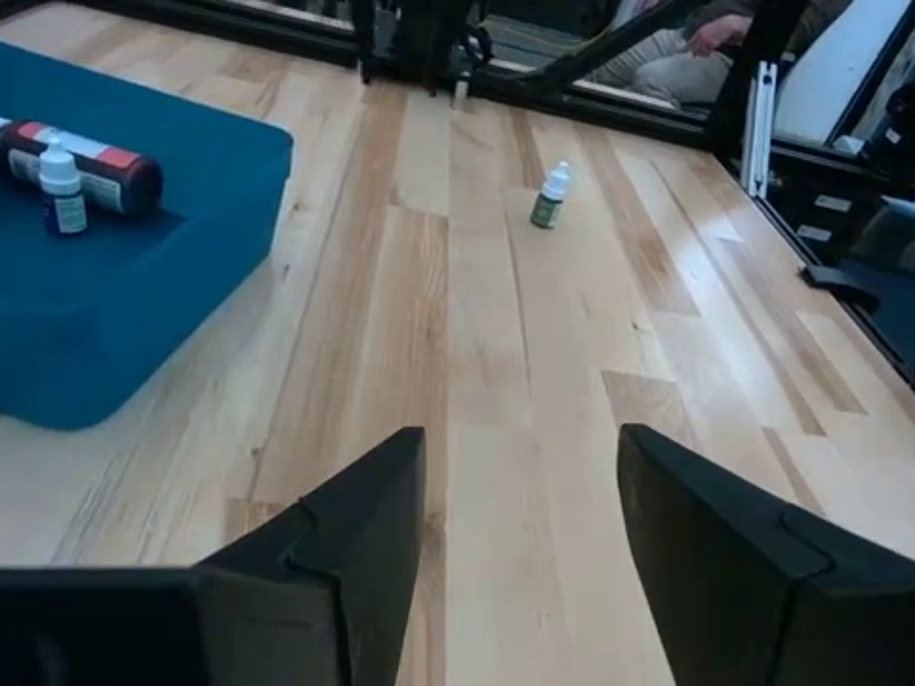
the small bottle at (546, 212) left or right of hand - right
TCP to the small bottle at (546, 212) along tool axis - 38 cm
